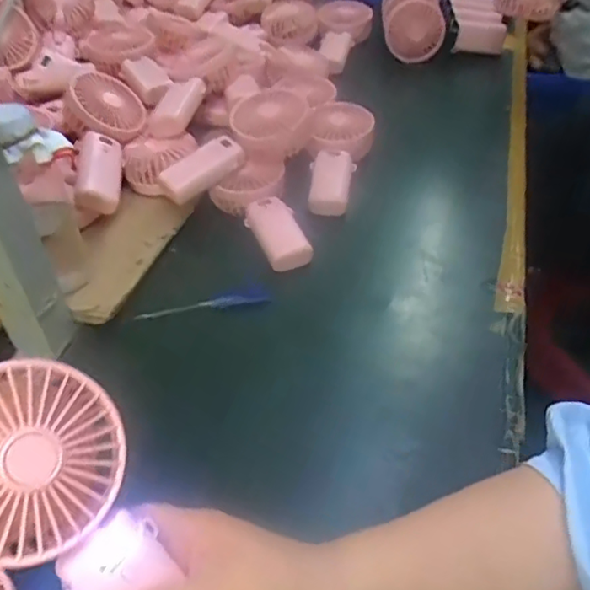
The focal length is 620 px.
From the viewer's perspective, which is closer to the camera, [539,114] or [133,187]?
[133,187]

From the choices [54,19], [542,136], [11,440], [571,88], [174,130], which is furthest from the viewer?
[542,136]

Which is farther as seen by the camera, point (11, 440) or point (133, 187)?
point (133, 187)

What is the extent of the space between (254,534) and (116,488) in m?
0.078

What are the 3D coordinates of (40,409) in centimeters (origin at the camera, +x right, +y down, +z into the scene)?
(-11.5, 5.2, 28.1)

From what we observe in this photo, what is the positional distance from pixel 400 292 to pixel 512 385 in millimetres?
141

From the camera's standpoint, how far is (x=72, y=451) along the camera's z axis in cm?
28.4

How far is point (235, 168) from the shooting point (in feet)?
2.153

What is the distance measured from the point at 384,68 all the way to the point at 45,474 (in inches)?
33.08

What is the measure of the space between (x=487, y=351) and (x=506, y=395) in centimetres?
5.4

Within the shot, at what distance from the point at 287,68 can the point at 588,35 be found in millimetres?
398

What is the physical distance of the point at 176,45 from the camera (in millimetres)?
877

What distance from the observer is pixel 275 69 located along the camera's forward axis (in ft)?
2.870

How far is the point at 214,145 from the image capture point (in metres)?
0.668

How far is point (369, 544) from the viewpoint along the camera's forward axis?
33.8 centimetres

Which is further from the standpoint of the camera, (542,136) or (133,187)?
(542,136)

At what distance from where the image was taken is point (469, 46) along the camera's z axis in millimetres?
1003

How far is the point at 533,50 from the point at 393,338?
1.739 ft

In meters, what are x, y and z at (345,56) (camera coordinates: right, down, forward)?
(0.077, -0.365, 0.946)

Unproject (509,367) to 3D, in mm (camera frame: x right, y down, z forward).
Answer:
(183, 62, 529)

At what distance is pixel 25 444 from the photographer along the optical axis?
273 millimetres

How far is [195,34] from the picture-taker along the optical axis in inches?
35.18

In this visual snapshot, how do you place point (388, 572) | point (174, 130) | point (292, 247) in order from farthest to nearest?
point (174, 130)
point (292, 247)
point (388, 572)
